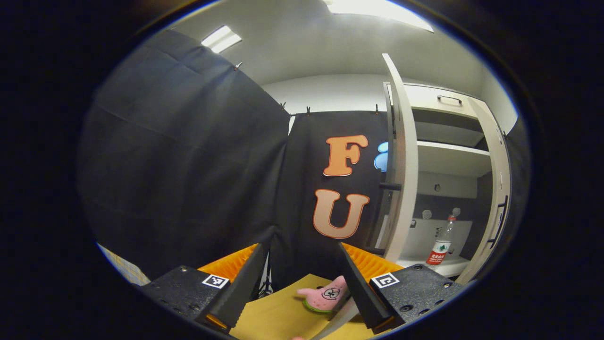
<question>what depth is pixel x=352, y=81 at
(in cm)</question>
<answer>Estimated at 164.5 cm.</answer>
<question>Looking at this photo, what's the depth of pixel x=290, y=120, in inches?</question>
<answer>Roughly 46.7 in.</answer>
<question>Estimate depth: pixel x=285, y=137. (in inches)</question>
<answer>Looks like 42.8 in.</answer>
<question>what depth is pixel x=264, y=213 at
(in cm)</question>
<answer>Somewhere near 88.9 cm.</answer>
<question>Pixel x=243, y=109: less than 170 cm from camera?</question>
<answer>yes</answer>
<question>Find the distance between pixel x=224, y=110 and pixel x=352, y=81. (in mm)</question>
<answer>That's roughly 1856 mm.</answer>
